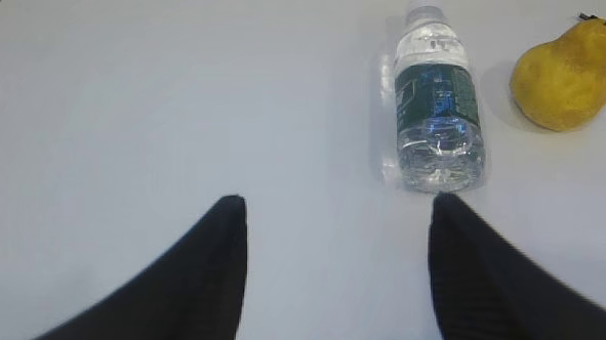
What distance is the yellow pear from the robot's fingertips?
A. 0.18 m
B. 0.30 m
B. 0.30 m
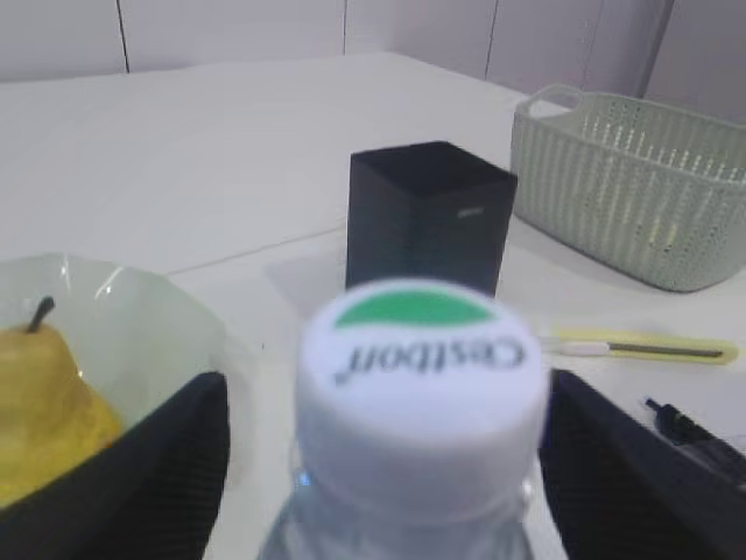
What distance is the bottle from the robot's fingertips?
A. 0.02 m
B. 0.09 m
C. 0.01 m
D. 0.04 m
D. 0.04 m
